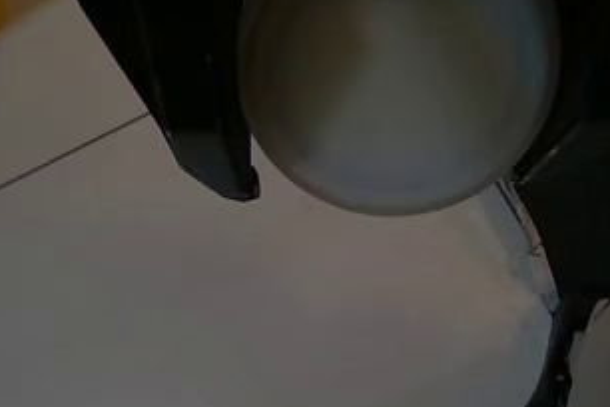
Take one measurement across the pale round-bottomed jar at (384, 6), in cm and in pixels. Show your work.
Physical span ~ 3.2 cm
Edge pixels: (244, 9), (553, 3)
Span in pixels = sqrt((553 - 244)**2 + (9 - 3)**2) = 309 px
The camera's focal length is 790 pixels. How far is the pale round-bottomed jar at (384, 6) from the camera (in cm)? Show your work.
Depth = focal length * physical span / span in pixels = 790 * 3.2 / 309 = 8.2 cm
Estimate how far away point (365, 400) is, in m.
0.595
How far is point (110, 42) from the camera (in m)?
0.077
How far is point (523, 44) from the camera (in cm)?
8.3
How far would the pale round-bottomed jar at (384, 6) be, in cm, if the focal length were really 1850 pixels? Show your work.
Depth = focal length * physical span / span in pixels = 1850 * 3.2 / 309 = 19.2 cm
